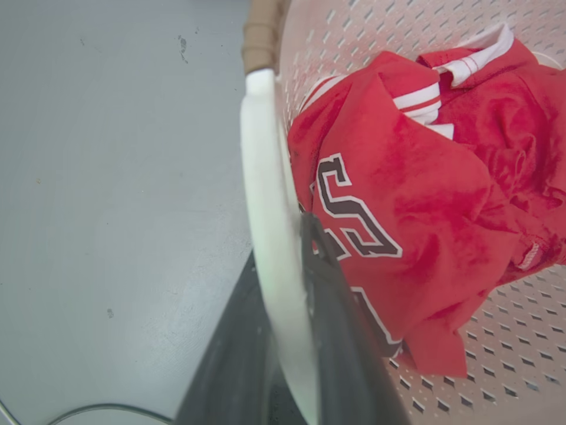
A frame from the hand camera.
| depth to the point at (336, 181) | 18 centimetres. |
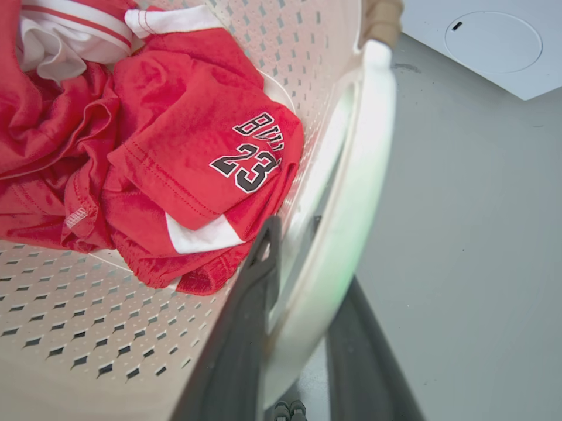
| depth to the point at (444, 279) | 41 centimetres. |
